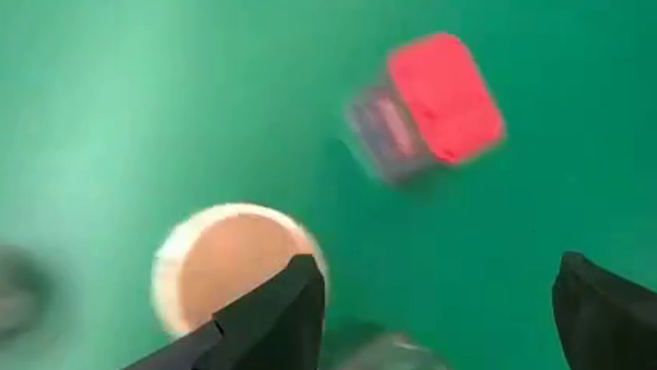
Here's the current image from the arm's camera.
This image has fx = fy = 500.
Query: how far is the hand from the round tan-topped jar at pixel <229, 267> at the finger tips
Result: 4.2 in
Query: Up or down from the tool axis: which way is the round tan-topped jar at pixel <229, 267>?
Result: down
